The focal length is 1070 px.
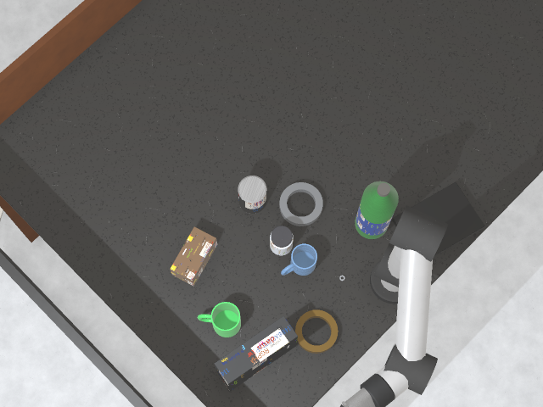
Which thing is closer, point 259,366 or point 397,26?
point 259,366

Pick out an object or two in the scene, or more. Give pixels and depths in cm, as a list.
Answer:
- jar (281, 240): 273.7 cm

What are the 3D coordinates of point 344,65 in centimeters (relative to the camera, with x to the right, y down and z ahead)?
(20.1, -38.2, 297.7)

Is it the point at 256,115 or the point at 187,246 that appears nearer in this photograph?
the point at 187,246

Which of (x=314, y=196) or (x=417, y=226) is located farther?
(x=314, y=196)

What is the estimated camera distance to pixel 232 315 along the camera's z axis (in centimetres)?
277.5

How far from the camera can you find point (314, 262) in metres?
2.816

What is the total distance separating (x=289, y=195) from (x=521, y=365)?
1279 mm

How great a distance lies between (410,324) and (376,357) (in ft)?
4.347

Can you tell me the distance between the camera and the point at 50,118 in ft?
9.608

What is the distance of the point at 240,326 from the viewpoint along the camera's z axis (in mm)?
2757

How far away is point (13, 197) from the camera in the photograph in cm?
286.5

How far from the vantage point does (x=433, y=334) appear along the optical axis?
369.4cm

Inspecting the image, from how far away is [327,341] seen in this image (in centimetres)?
273.8

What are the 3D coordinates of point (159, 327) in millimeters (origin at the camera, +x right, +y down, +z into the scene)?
(-287, 320, 2770)

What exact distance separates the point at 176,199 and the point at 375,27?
2.436 feet

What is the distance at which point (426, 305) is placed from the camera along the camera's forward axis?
2.370 m

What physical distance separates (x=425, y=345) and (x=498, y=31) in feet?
3.423
